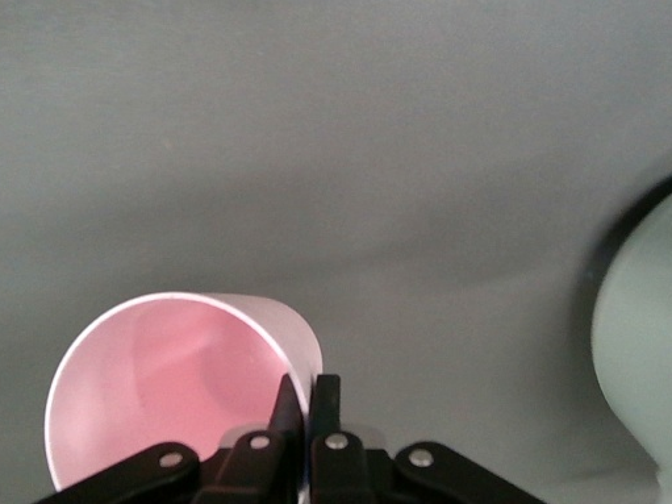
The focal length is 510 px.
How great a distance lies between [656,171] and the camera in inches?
13.45

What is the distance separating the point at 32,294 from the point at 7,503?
20.0cm

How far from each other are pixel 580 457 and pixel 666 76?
308 mm

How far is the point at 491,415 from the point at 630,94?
25.8 centimetres

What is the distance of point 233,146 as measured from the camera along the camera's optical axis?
322 millimetres

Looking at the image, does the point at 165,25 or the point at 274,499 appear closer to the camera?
the point at 274,499

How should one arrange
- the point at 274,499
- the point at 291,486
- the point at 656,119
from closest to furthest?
1. the point at 274,499
2. the point at 291,486
3. the point at 656,119

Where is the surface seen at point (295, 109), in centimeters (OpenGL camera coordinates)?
(-2.6, 8.9, -31.5)

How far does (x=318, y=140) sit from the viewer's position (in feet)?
1.060

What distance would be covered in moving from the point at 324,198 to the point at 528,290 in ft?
0.538

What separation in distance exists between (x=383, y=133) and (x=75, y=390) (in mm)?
231

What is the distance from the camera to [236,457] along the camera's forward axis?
0.381 feet

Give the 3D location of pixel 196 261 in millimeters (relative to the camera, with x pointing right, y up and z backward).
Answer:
(-96, -6, -351)

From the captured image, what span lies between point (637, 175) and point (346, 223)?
0.200 metres

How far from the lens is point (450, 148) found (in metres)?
0.329

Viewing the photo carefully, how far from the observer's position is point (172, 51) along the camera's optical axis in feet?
0.981

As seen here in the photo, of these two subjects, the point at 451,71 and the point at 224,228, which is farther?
the point at 224,228

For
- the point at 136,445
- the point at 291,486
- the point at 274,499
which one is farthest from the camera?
the point at 136,445

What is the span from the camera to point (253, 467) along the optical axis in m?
0.112

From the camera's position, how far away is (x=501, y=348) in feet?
1.277

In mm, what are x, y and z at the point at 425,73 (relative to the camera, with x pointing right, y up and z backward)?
(55, 111, -311)

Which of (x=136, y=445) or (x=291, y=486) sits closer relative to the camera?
(x=291, y=486)

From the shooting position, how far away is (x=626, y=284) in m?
0.328
